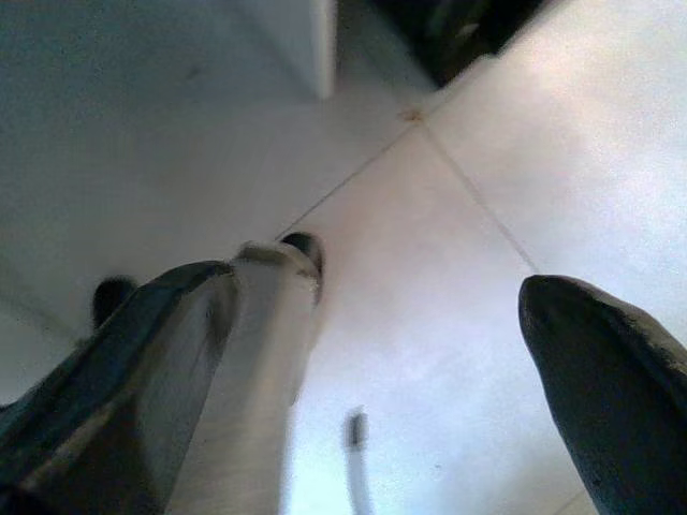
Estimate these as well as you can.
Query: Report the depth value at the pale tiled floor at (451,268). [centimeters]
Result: Roughly 60.4 centimeters.
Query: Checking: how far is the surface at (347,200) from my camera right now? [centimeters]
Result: 59.6 centimeters from the camera.
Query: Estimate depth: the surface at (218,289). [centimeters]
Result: Estimated at 8.9 centimeters.
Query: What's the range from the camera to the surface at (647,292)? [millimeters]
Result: The camera is 607 millimeters from the surface at (647,292).
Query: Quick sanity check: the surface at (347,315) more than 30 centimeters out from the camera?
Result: Yep.
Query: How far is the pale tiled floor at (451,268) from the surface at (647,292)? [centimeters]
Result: The distance is about 27.9 centimeters.
